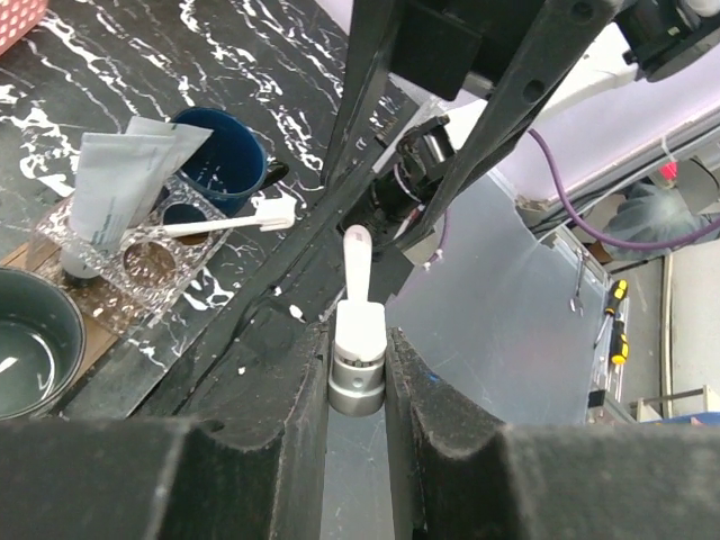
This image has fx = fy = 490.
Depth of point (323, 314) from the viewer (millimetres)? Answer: ~548 millimeters
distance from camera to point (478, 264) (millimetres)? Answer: ~747 millimeters
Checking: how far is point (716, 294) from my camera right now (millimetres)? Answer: ~2707 millimeters
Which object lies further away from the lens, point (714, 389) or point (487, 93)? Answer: Point (714, 389)
